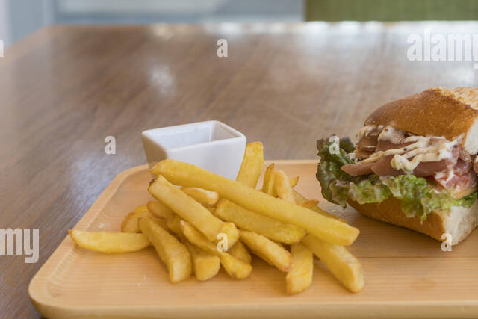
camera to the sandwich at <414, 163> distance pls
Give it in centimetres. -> 72.4 cm
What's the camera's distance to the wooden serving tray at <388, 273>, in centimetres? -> 70.8 cm
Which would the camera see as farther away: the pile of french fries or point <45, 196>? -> point <45, 196>
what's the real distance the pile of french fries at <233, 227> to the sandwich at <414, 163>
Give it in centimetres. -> 9.6 cm
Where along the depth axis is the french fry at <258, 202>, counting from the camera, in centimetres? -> 70.4 cm
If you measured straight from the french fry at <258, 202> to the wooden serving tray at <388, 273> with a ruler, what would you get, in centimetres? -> 7.3 cm
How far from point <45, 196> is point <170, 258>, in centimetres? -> 16.2 cm
